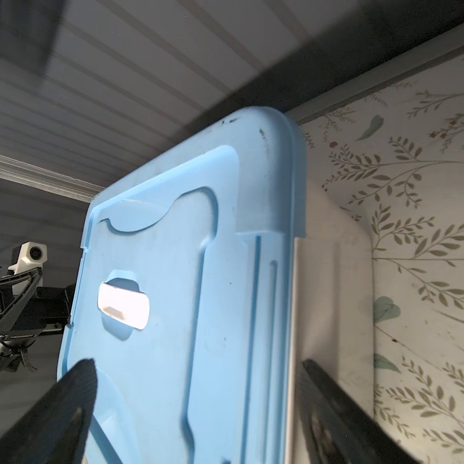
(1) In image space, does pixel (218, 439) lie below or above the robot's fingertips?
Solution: Below.
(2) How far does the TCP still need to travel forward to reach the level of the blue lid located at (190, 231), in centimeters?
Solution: Approx. 8.4 cm.
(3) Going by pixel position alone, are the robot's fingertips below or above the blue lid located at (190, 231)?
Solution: Below.
